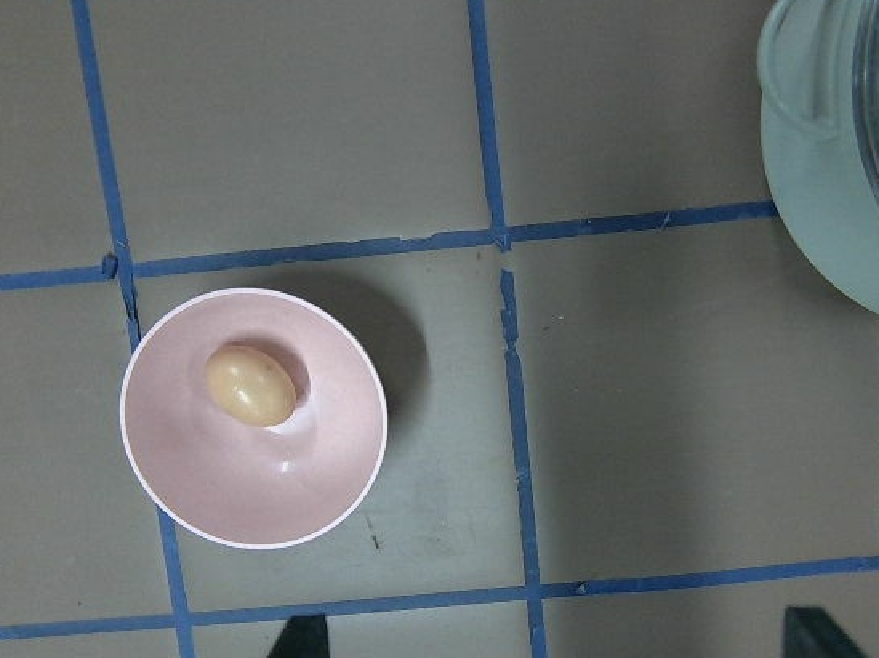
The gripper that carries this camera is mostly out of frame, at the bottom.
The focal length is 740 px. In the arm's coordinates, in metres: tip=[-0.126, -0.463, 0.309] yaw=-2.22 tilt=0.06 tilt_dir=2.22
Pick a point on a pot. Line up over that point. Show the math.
Pot: at (878, 68)
Spot straight below the gripper: (520, 377)
Offset right in the image ≈ 0.155 m
Offset up in the image ≈ 0.159 m
Image right, in the arm's axes = (cos(yaw), sin(yaw)) = (cos(-2.22), sin(-2.22)) = (-0.605, -0.797)
Image up, in the arm's axes = (-sin(yaw), cos(yaw)) = (0.797, -0.605)
Move = offset right * image right + offset up * image up = 0.155 * (-0.605, -0.797) + 0.159 * (0.797, -0.605) = (0.033, -0.220) m
Goal = tip + move = (-0.126, -0.463) + (0.033, -0.220) = (-0.093, -0.683) m
Distance to move = sqrt(0.033^2 + (-0.220)^2) = 0.222 m
Already lined up (within 0.02 m)? 0.222 >= 0.02, so no
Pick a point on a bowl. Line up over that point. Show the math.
Bowl: at (244, 484)
Spot straight below the gripper: (520, 377)
Offset right in the image ≈ -0.167 m
Offset up in the image ≈ -0.058 m
Image right, in the arm's axes = (cos(yaw), sin(yaw)) = (cos(-2.22), sin(-2.22)) = (-0.605, -0.797)
Image up, in the arm's axes = (-sin(yaw), cos(yaw)) = (0.797, -0.605)
Move = offset right * image right + offset up * image up = -0.167 * (-0.605, -0.797) + (-0.058) * (0.797, -0.605) = (0.055, 0.168) m
Goal = tip + move = (-0.126, -0.463) + (0.055, 0.168) = (-0.071, -0.295) m
Distance to move = sqrt(0.055^2 + 0.168^2) = 0.177 m
Already lined up (within 0.02 m)? 0.177 >= 0.02, so no
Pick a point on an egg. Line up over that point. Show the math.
Egg: at (252, 388)
Spot straight below the gripper: (520, 377)
Offset right in the image ≈ -0.160 m
Offset up in the image ≈ 0.000 m
Image right, in the arm's axes = (cos(yaw), sin(yaw)) = (cos(-2.22), sin(-2.22)) = (-0.605, -0.797)
Image up, in the arm's axes = (-sin(yaw), cos(yaw)) = (0.797, -0.605)
Move = offset right * image right + offset up * image up = -0.160 * (-0.605, -0.797) + 0.000 * (0.797, -0.605) = (0.097, 0.128) m
Goal = tip + move = (-0.126, -0.463) + (0.097, 0.128) = (-0.029, -0.335) m
Distance to move = sqrt(0.097^2 + 0.128^2) = 0.161 m
Already lined up (within 0.02 m)? 0.161 >= 0.02, so no
